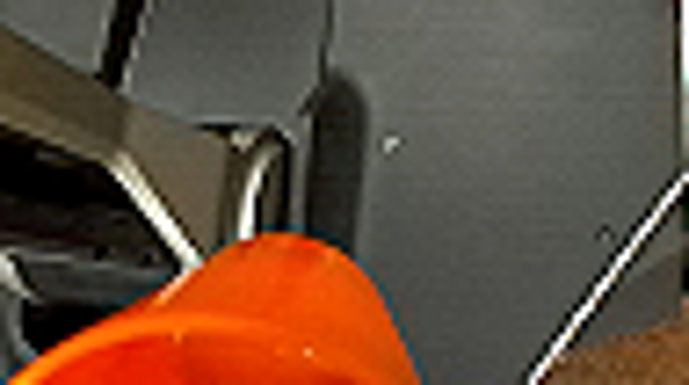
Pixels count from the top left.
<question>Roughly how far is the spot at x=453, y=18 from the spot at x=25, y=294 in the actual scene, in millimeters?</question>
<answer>That's roughly 354 millimeters.</answer>
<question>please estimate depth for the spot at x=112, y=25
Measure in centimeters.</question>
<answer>About 53.4 centimeters.</answer>
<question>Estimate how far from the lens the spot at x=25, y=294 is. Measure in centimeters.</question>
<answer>Close to 45.4 centimeters.</answer>
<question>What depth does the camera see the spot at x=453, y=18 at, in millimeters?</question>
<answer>447 millimeters, roughly.</answer>
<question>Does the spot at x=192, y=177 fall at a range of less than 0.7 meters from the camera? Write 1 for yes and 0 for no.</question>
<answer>1</answer>
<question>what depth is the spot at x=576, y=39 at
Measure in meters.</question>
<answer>I'd say 0.425 meters.</answer>
